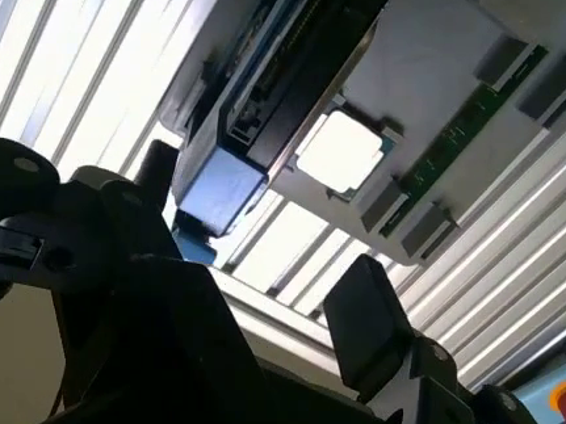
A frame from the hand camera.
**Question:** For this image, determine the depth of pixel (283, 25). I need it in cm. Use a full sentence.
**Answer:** The estimated depth of pixel (283, 25) from the camera is 16.7 cm.

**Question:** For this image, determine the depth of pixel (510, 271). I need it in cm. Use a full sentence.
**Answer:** The estimated depth of pixel (510, 271) from the camera is 39.2 cm.

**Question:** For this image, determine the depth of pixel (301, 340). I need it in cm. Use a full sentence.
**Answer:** The estimated depth of pixel (301, 340) from the camera is 40.9 cm.

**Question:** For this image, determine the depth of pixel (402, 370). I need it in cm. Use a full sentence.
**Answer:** The estimated depth of pixel (402, 370) from the camera is 11.5 cm.

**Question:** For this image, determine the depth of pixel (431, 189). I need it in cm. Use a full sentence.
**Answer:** The estimated depth of pixel (431, 189) from the camera is 31.6 cm.

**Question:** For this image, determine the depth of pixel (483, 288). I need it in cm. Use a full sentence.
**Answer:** The estimated depth of pixel (483, 288) from the camera is 39.7 cm.

